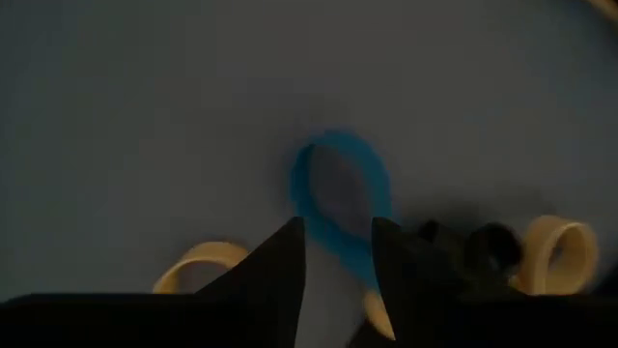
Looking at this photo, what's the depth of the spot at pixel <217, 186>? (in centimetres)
About 15.4cm.

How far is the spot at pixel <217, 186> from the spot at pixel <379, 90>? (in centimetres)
Roughly 9.0cm.

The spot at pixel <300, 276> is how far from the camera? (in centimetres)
Approximately 9.0cm.

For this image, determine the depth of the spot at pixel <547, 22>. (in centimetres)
14.4cm from the camera.

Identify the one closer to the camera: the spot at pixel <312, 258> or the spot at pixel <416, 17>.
That's the spot at pixel <416, 17>.

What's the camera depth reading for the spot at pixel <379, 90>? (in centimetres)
Around 14.7cm.

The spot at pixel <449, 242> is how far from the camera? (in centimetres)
Depth: 14.9cm.

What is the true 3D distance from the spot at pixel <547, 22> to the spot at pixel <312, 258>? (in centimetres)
Roughly 15.9cm in a straight line.

